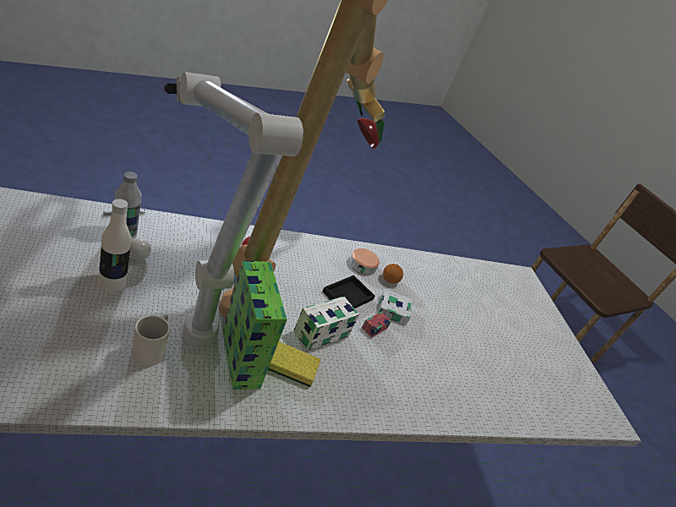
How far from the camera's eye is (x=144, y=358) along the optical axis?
1.116 m

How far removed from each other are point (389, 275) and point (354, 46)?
0.733m

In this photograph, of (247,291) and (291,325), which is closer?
(247,291)

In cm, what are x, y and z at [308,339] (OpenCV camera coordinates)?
(-7.1, 20.3, 129.5)

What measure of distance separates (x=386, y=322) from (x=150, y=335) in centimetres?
58.6

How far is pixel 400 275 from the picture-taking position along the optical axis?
62.08 inches

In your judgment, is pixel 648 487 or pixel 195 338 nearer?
pixel 195 338

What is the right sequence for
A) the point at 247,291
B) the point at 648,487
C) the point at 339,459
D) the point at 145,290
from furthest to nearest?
the point at 648,487 > the point at 339,459 > the point at 145,290 > the point at 247,291

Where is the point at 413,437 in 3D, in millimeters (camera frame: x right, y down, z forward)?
(169, 411, 1223)

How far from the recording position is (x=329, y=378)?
1262 millimetres

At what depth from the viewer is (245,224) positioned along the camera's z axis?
0.968m

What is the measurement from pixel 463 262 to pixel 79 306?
1168mm

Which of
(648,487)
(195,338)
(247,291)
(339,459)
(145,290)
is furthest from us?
(648,487)

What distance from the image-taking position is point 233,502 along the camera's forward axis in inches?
67.48

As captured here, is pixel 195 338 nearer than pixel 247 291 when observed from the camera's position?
No

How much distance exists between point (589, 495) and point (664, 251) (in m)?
1.153

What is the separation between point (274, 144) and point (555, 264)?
2098mm

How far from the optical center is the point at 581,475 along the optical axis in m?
2.251

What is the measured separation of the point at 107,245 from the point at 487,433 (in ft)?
3.146

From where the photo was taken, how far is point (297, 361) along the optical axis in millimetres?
1237

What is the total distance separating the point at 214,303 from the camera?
3.792 feet

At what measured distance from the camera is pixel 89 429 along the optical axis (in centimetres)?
100.5

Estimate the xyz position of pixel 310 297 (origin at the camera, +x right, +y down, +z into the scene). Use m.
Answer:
(-0.073, 0.116, 1.451)
